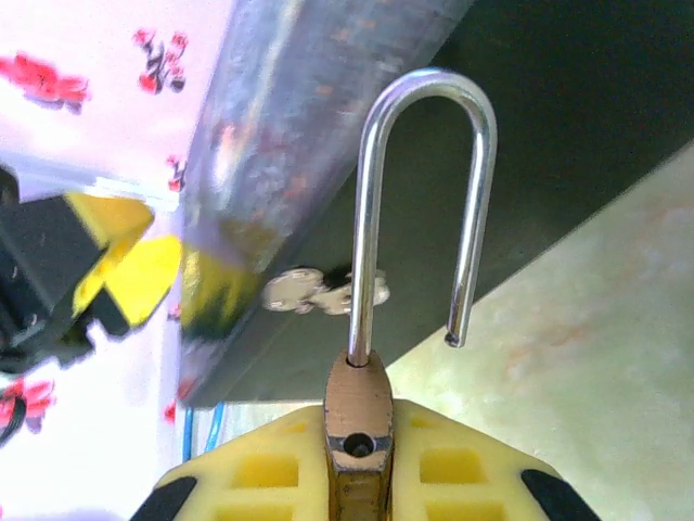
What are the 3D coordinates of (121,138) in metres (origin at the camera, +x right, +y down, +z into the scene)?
(-0.384, -0.207, 0.706)

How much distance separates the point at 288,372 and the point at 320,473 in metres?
0.118

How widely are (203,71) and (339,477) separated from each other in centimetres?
65.1

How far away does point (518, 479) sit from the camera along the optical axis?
0.199 feet

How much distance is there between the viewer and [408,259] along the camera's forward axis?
131 mm

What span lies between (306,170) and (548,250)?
8.4 cm

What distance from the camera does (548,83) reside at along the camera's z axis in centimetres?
8.5

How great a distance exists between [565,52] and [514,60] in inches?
0.40

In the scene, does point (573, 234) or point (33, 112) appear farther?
point (33, 112)

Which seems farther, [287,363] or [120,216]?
[120,216]

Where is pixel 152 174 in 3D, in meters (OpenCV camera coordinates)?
(-0.373, -0.164, 0.793)

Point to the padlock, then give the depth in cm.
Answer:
[358,407], 7.8 cm

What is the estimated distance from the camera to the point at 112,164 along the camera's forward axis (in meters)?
0.758

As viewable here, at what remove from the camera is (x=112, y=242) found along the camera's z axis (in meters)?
0.203

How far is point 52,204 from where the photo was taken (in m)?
0.200

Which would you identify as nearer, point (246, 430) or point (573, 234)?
point (573, 234)

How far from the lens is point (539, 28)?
7.5 centimetres

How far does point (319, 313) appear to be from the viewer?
0.139 metres
